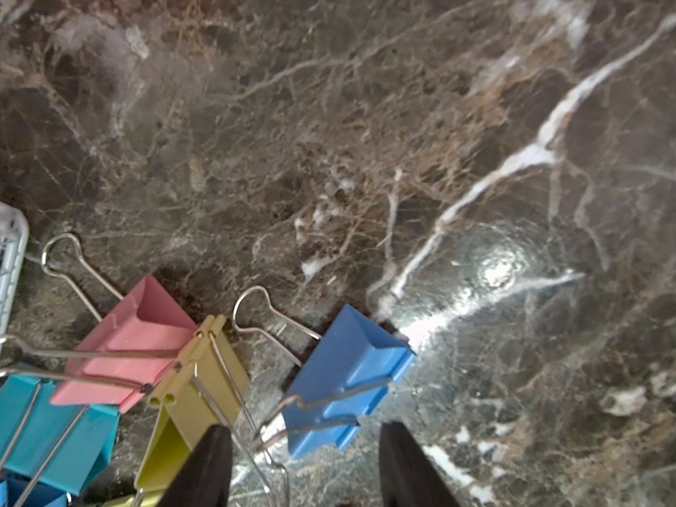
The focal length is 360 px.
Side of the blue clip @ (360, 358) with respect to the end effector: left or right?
Hmm, right.
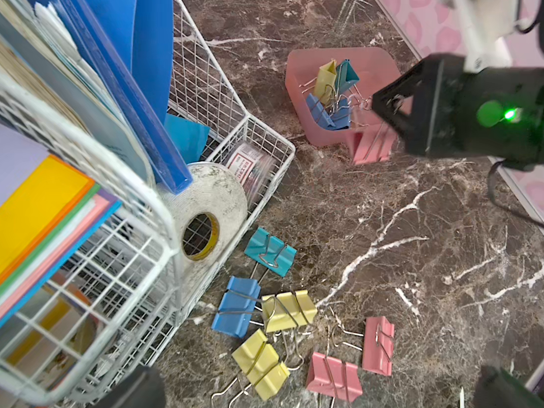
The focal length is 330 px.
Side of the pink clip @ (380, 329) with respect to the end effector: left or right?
Hmm, right.
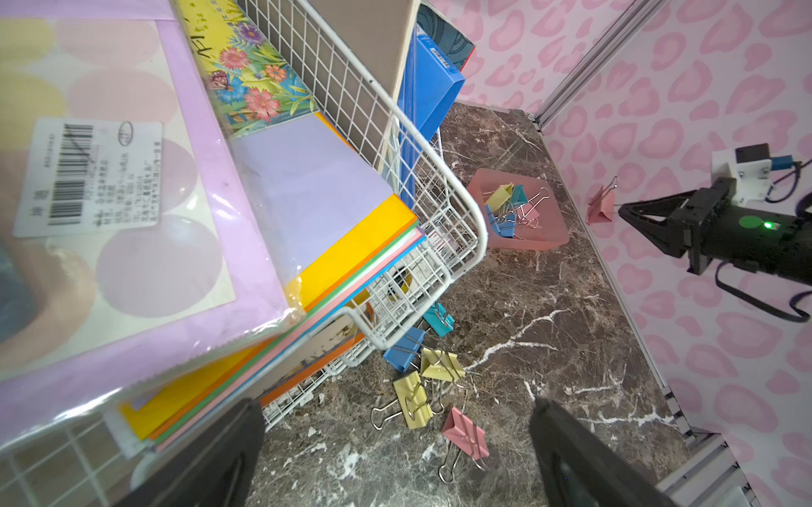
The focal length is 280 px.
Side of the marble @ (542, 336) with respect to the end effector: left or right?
Hmm, right.
